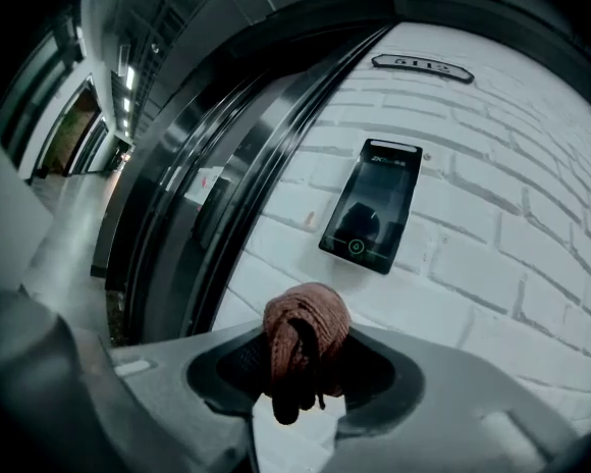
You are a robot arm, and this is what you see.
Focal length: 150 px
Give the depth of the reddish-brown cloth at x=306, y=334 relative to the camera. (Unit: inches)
The reddish-brown cloth at x=306, y=334 lies at roughly 2.8 in from the camera.
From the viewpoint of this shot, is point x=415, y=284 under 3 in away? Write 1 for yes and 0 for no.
0
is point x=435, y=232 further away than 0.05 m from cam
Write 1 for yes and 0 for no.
1
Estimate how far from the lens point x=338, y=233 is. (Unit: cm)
The estimated depth of point x=338, y=233 from the camera is 14.8 cm.
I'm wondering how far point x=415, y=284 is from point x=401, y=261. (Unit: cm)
The distance separating point x=401, y=261 and point x=415, y=284 is roughly 2.8 cm.
